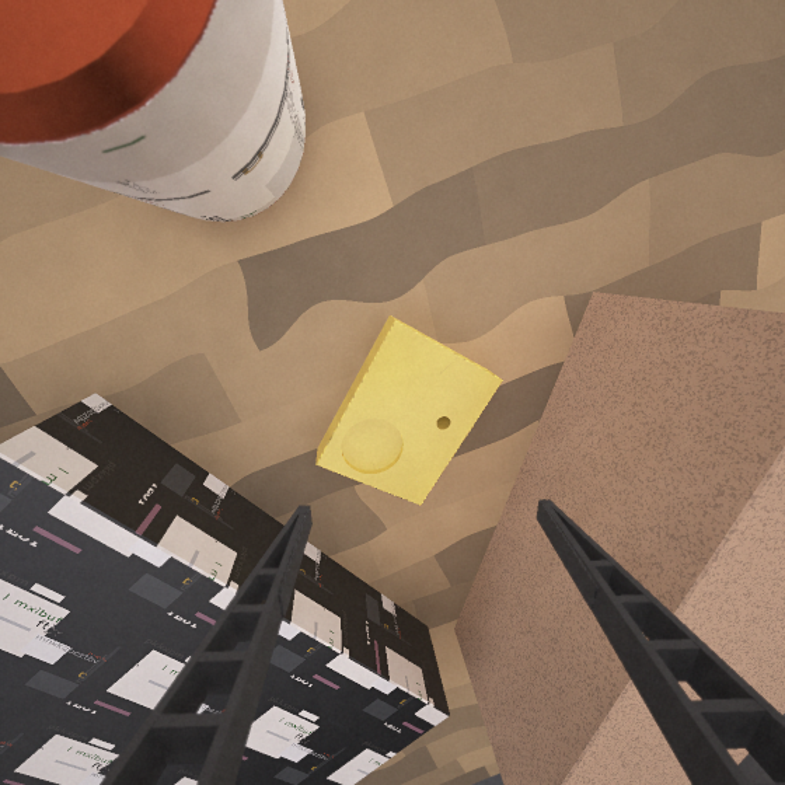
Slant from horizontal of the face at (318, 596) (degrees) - 90°
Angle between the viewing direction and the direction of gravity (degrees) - 22°
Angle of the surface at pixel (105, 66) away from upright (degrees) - 45°
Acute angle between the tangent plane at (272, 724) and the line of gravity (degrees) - 90°
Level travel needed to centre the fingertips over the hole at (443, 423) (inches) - 1 inch
